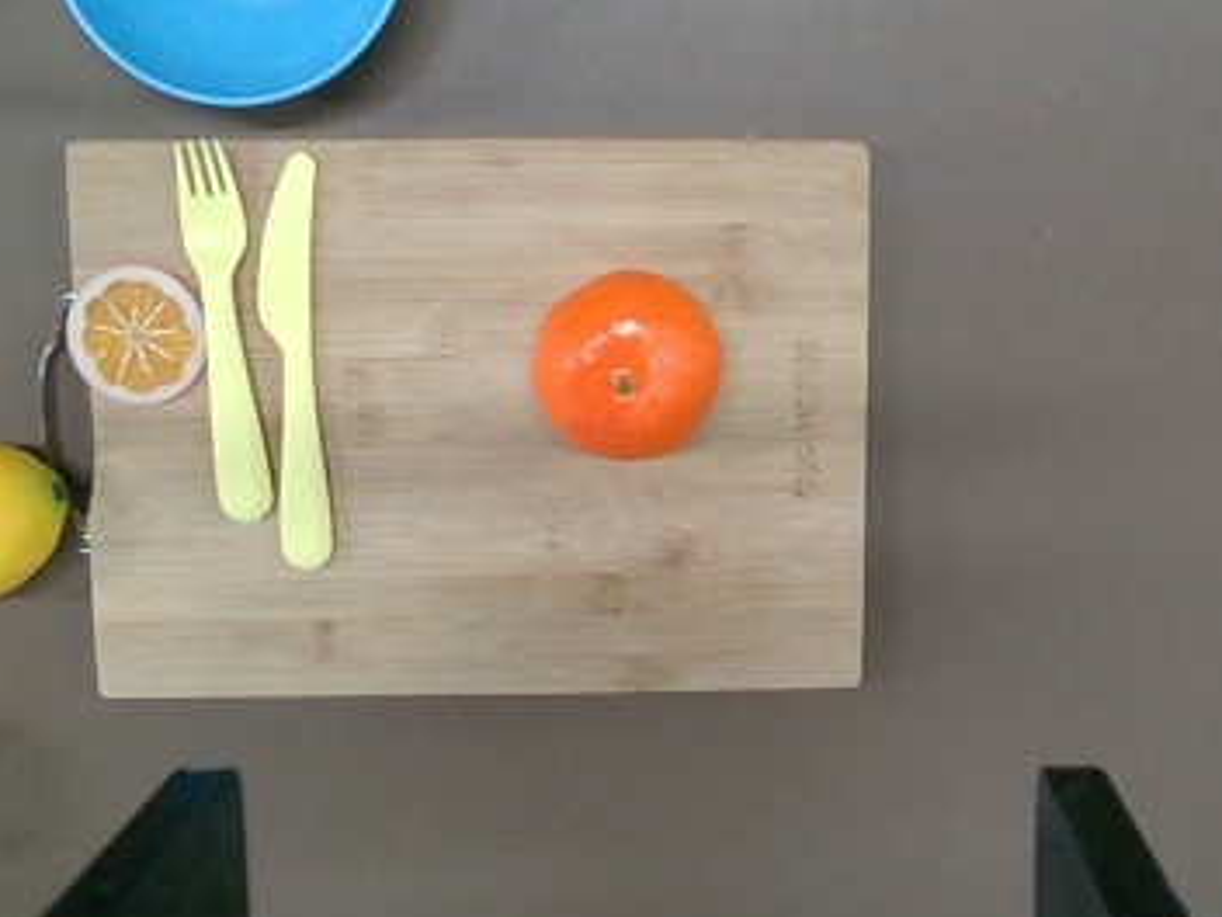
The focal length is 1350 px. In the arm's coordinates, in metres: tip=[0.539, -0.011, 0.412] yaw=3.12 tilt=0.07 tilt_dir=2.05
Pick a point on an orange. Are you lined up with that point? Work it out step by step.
Orange: at (630, 359)
Going straight down, the gripper lands at: (670, 308)
Gap right in the picture ≈ -0.016 m
Gap up in the picture ≈ -0.017 m
Picture right, in the arm's axes = (cos(yaw), sin(yaw)) = (cos(3.12), sin(3.12)) = (-1.000, 0.022)
Picture up, in the arm's axes = (-sin(yaw), cos(yaw)) = (-0.022, -1.000)
Move = gap right * picture right + gap up * picture up = -0.016 * (-1.000, 0.022) + (-0.017) * (-0.022, -1.000) = (0.016, 0.017) m
Goal = tip + move = (0.539, -0.011) + (0.016, 0.017) = (0.555, 0.006) m
Distance to move = sqrt(0.016^2 + 0.017^2) = 0.023 m
Lined up (within 0.02 m)? 0.023 >= 0.02, so no
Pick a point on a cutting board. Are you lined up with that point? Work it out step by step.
Cutting board: at (505, 560)
Going straight down, the gripper lands at: (670, 308)
Gap right in the picture ≈ -0.074 m
Gap up in the picture ≈ -0.115 m
Picture right, in the arm's axes = (cos(yaw), sin(yaw)) = (cos(3.12), sin(3.12)) = (-1.000, 0.022)
Picture up, in the arm's axes = (-sin(yaw), cos(yaw)) = (-0.022, -1.000)
Move = gap right * picture right + gap up * picture up = -0.074 * (-1.000, 0.022) + (-0.115) * (-0.022, -1.000) = (0.077, 0.113) m
Goal = tip + move = (0.539, -0.011) + (0.077, 0.113) = (0.616, 0.102) m
Distance to move = sqrt(0.077^2 + 0.113^2) = 0.137 m
Lined up (within 0.02 m)? 0.137 >= 0.02, so no
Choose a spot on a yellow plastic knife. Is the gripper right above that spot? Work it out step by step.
Yellow plastic knife: at (282, 276)
Going straight down, the gripper lands at: (670, 308)
Gap right in the picture ≈ -0.159 m
Gap up in the picture ≈ 0.012 m
Picture right, in the arm's axes = (cos(yaw), sin(yaw)) = (cos(3.12), sin(3.12)) = (-1.000, 0.022)
Picture up, in the arm's axes = (-sin(yaw), cos(yaw)) = (-0.022, -1.000)
Move = gap right * picture right + gap up * picture up = -0.159 * (-1.000, 0.022) + 0.012 * (-0.022, -1.000) = (0.159, -0.015) m
Goal = tip + move = (0.539, -0.011) + (0.159, -0.015) = (0.698, -0.026) m
Distance to move = sqrt(0.159^2 + (-0.015)^2) = 0.160 m
Lined up (within 0.02 m)? 0.160 >= 0.02, so no
